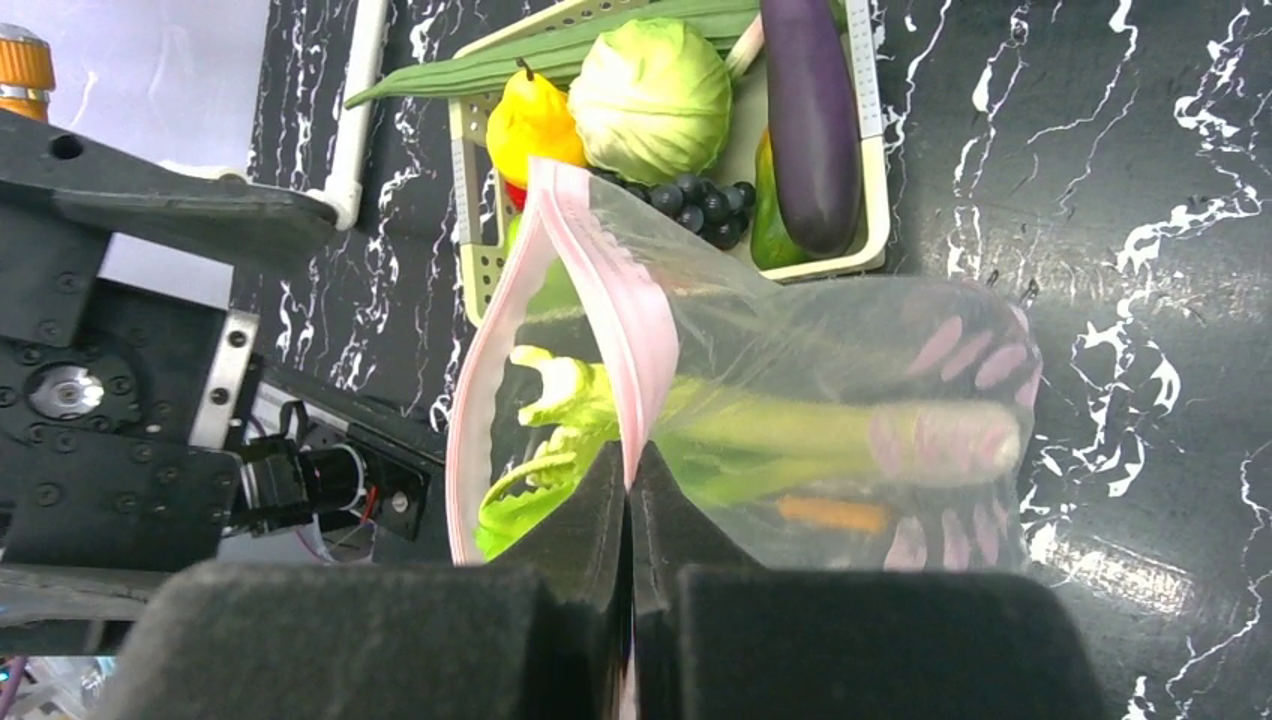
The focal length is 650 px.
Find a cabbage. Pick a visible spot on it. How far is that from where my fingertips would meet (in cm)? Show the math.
Where the fingertips would meet: pixel (628, 450), depth ≈ 14.9 cm
Cabbage: pixel (651, 90), depth ≈ 36.4 cm
Ahead = object depth - fingertip depth = 36.4 - 14.9 = 21.5 cm
Right of the fingertips ≈ 1.0 cm
Down from the fingertips ≈ -17.4 cm
Straight-line distance = sqrt(ahead^2 + right^2 + down^2) = sqrt(21.5^2 + 1.0^2 + (-17.4)^2) = 27.7 cm
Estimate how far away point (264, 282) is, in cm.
74.5
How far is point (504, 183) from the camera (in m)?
0.500
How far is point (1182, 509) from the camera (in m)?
0.343
